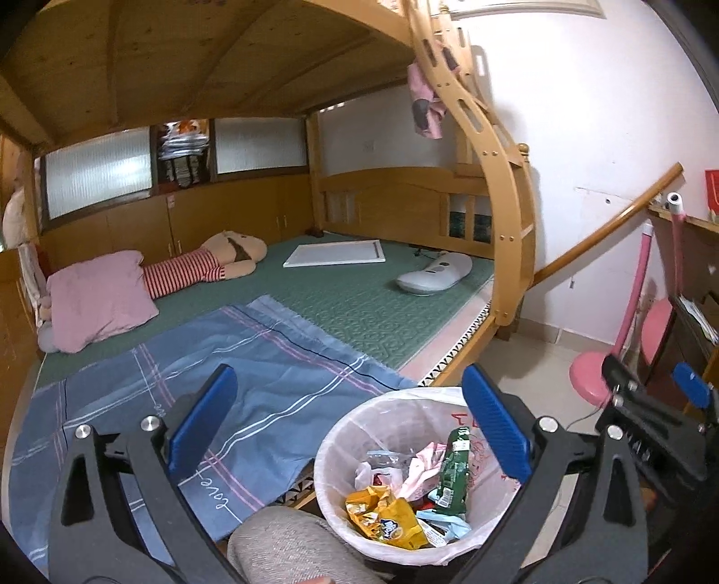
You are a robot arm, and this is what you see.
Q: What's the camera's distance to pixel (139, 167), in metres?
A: 1.149
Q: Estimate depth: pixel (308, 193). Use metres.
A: 1.976
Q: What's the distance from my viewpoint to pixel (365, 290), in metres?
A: 1.013
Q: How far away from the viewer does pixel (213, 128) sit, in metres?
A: 1.377
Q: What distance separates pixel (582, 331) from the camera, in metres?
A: 1.004
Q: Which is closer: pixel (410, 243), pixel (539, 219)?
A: pixel (539, 219)
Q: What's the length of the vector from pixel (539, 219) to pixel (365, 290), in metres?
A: 0.912
